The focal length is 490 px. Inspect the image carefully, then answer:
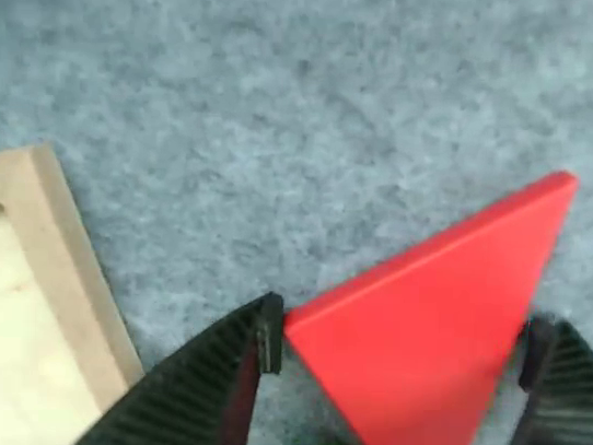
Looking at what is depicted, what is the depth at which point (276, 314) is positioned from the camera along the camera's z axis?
107 millimetres

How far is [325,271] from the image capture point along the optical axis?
11.2cm

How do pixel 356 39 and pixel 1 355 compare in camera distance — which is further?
pixel 1 355

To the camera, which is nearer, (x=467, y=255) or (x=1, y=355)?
(x=467, y=255)

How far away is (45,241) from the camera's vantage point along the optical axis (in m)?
0.105

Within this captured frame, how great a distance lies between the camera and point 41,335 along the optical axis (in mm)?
122

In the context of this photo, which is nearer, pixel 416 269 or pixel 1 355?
pixel 416 269

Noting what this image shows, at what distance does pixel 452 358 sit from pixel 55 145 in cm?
9.9

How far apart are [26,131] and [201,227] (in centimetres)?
4.2

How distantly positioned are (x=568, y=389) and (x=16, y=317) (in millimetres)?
120

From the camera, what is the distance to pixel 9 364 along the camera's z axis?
4.94 inches

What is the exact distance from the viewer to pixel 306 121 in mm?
102

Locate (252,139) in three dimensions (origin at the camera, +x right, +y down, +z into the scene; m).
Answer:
(-0.009, -0.018, 0.105)

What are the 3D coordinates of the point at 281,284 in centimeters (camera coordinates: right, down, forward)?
(-0.3, 1.4, 11.5)

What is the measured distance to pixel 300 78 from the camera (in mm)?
100

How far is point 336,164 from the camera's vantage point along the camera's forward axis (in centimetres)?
10.4

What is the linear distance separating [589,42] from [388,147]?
4.2 cm

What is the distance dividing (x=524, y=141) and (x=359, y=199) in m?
0.036

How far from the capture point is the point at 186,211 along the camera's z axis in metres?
0.111

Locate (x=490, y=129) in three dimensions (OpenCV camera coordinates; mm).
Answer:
(40, -19, 99)
